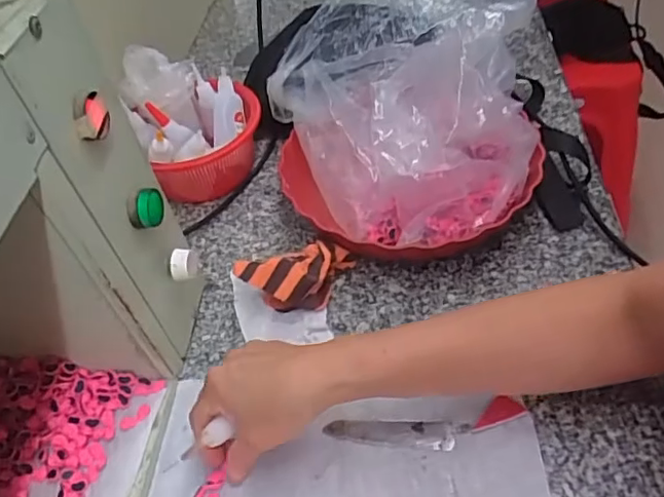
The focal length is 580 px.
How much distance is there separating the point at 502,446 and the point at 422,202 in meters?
0.221

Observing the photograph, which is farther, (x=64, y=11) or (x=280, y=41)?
(x=280, y=41)

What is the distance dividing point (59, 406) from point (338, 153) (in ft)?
1.103

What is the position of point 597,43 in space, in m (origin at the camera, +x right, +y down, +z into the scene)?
(0.514, -0.397, 1.123)

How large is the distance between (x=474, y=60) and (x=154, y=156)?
0.317 metres

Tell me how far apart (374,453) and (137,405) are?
18.4cm

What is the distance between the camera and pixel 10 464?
418 mm

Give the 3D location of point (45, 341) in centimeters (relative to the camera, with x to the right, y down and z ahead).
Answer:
(-22.0, 7.1, 44.6)

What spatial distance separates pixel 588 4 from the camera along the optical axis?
3.708 ft

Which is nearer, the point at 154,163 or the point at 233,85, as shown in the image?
the point at 154,163

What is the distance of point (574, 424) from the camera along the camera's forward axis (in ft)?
1.356

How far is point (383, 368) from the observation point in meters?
0.365

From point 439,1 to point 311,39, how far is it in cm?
15.6

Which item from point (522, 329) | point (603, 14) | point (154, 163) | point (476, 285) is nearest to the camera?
point (522, 329)

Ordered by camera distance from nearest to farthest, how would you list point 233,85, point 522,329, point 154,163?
point 522,329, point 154,163, point 233,85

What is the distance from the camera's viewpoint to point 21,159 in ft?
0.968

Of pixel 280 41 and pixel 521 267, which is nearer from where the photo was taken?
pixel 521 267

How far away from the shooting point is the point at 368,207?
1.746ft

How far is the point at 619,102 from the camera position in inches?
44.48

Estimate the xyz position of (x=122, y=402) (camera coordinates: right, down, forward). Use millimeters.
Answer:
(-160, 118, 445)

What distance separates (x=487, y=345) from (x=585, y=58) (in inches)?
36.91

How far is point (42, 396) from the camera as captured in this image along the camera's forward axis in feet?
1.442

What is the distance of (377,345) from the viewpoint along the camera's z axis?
14.65 inches
